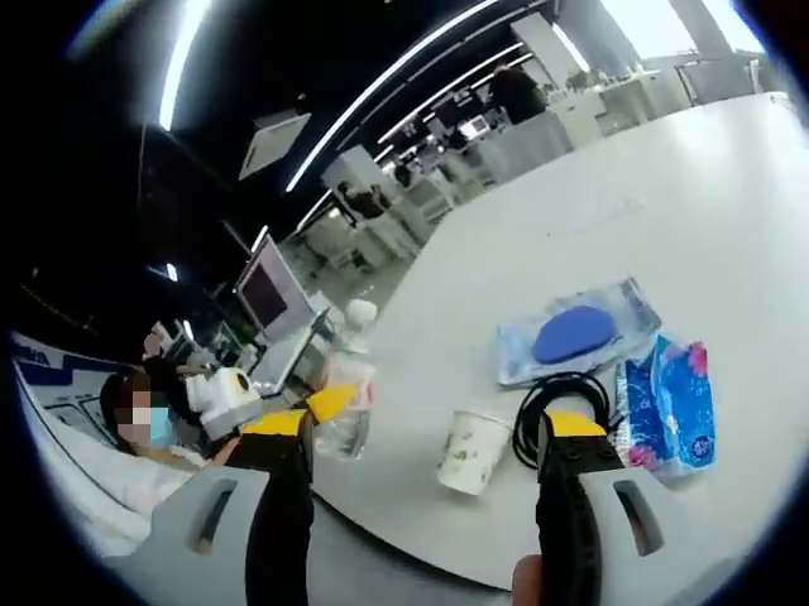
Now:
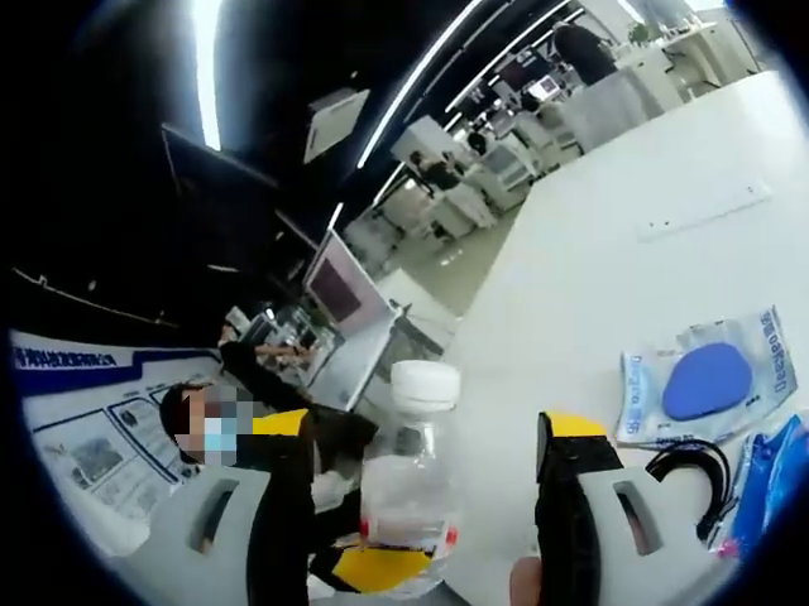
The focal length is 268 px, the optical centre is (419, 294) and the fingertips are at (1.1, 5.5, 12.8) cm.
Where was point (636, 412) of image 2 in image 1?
[512, 363]
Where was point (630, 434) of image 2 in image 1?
[508, 378]
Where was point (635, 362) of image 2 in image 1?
[509, 329]
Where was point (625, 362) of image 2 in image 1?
[500, 330]
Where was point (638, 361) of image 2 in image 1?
[512, 328]
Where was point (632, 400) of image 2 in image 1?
[508, 355]
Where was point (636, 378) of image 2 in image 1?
[510, 340]
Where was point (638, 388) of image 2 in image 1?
[513, 346]
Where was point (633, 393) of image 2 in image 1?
[509, 350]
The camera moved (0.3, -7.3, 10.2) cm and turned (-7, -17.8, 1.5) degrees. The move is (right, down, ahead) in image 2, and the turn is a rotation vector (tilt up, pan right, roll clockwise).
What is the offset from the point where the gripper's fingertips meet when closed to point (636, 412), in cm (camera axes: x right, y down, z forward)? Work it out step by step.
Match in image 1: (512, 363)
Lens distortion: too large to triangulate
Estimated depth: about 18.5 cm
Right of the camera: about 22.0 cm
Down from the camera: about 12.0 cm
Offset = (right, down, depth) - fingertips = (22.0, 12.0, 18.5) - (1.1, 5.5, 12.8) = (20.9, 6.5, 5.7) cm
Between the fingers? no
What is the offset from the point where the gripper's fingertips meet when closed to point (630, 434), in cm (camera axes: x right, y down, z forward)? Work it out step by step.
Match in image 1: (508, 378)
Lens distortion: too large to triangulate
Estimated depth: about 17.5 cm
Right of the camera: about 20.8 cm
Down from the camera: about 13.9 cm
Offset = (right, down, depth) - fingertips = (20.8, 13.9, 17.5) - (1.1, 5.5, 12.8) = (19.7, 8.4, 4.7) cm
Between the fingers? no
